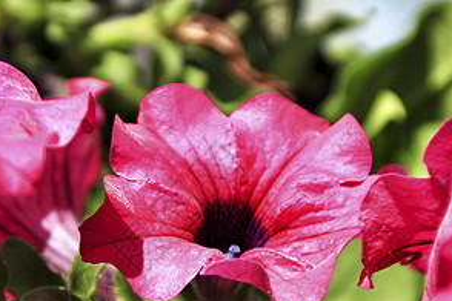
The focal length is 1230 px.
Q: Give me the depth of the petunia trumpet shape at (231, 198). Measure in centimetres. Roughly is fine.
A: 31 centimetres
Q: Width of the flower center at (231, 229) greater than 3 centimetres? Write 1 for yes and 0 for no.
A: 0
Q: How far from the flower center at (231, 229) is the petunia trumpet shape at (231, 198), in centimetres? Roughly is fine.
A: 1 centimetre
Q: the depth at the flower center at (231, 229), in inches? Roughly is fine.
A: 12 inches
